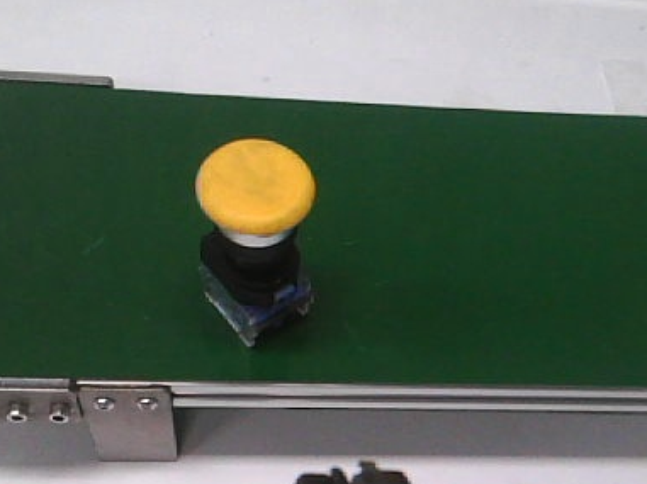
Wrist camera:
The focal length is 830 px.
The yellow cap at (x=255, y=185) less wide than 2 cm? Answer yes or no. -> No
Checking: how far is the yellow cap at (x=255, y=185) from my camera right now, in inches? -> 10.4 in
